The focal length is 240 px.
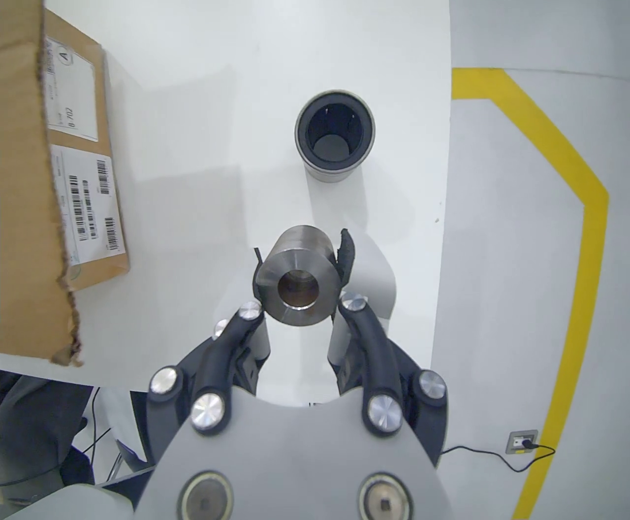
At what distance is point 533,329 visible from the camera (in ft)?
2.58

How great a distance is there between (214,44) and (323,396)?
0.38 m

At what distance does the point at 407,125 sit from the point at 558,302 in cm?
102.8

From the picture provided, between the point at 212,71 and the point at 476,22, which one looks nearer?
the point at 212,71

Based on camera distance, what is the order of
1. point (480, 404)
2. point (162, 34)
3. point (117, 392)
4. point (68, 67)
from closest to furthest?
point (68, 67)
point (162, 34)
point (117, 392)
point (480, 404)

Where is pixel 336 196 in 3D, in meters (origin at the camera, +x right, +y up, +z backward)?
(0.028, 0.052, -0.223)

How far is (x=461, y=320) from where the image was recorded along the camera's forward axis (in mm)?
812

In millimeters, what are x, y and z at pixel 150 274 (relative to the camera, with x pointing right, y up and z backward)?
(-175, -25, -257)

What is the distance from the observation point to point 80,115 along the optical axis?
19.2 cm

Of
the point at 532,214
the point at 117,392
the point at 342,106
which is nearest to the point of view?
the point at 342,106

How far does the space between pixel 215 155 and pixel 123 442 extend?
0.88 m

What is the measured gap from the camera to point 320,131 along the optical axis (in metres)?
0.19

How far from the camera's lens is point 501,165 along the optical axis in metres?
0.72

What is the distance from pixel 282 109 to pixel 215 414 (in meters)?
0.23

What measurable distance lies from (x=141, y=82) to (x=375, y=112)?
0.23 meters

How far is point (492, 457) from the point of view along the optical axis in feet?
2.88

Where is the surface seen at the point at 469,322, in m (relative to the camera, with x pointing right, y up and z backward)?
(0.582, -0.255, -0.810)

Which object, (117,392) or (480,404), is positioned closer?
(117,392)

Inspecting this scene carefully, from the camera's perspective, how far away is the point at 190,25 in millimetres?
203

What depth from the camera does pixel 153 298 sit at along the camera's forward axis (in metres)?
0.26

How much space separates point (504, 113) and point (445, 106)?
782 millimetres

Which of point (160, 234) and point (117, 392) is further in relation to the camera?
point (117, 392)

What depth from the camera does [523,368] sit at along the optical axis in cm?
81.0
